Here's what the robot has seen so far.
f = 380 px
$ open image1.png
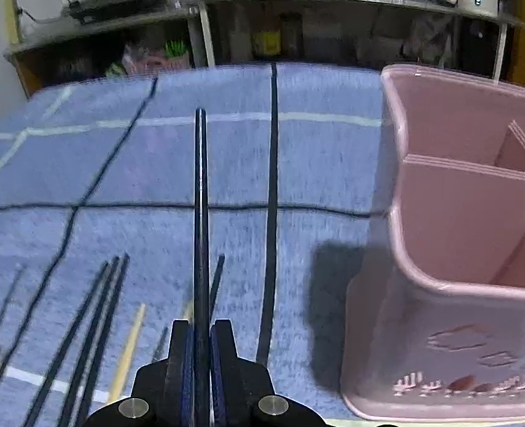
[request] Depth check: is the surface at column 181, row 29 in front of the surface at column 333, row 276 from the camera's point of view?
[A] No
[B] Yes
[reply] A
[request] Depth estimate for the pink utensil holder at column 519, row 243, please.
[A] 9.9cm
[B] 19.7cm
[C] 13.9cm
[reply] C
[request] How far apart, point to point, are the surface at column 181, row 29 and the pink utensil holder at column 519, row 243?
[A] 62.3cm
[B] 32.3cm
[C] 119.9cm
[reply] C
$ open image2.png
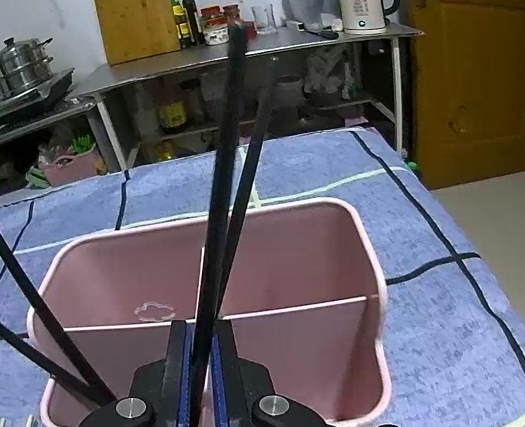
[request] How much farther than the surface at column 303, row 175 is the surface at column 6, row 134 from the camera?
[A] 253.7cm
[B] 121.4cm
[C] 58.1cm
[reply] C
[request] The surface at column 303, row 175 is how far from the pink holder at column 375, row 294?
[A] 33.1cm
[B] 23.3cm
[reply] A
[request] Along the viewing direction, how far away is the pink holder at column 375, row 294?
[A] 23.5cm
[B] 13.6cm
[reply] B
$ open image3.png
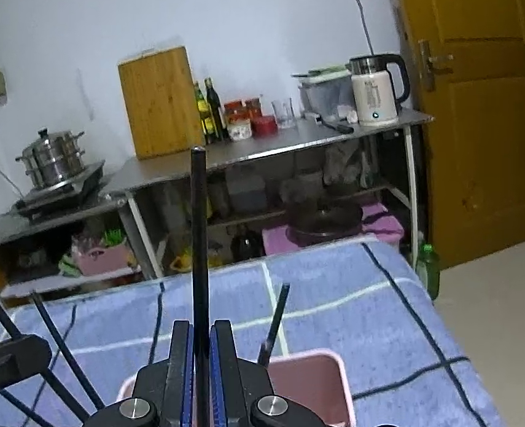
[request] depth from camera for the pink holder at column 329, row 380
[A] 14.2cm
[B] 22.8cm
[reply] B
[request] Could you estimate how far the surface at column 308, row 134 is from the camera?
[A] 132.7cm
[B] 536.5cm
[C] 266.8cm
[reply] A
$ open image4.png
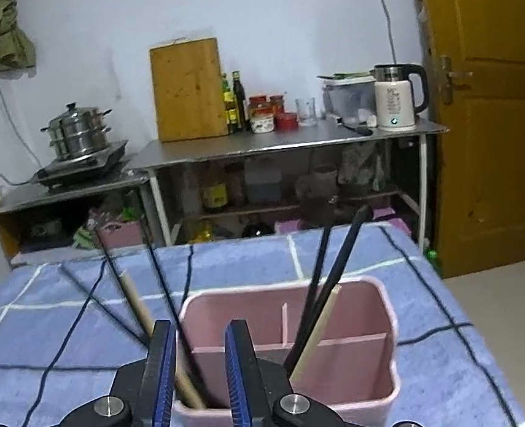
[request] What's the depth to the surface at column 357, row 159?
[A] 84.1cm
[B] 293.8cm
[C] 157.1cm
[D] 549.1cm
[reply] C
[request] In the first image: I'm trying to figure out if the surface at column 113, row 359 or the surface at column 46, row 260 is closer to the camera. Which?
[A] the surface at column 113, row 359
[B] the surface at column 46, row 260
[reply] A
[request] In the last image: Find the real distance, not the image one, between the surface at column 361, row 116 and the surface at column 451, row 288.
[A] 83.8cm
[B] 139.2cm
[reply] A
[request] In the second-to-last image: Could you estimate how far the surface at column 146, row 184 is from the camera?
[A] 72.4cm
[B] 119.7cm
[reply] B
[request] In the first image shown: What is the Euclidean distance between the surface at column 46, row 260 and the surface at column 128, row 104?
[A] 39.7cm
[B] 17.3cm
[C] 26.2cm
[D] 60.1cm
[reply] C
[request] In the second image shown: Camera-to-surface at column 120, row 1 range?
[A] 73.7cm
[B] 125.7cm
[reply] B
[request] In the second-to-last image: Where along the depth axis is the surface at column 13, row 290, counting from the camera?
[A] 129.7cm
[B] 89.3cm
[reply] A
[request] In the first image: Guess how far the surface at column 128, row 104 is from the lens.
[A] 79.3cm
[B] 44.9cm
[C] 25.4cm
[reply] B
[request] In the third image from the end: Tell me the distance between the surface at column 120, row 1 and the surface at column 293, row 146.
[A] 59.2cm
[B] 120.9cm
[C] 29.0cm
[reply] B
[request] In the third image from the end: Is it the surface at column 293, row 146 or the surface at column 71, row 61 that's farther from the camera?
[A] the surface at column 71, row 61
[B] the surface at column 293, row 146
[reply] A
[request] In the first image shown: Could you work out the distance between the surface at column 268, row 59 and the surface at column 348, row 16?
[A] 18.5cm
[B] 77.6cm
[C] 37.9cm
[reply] C
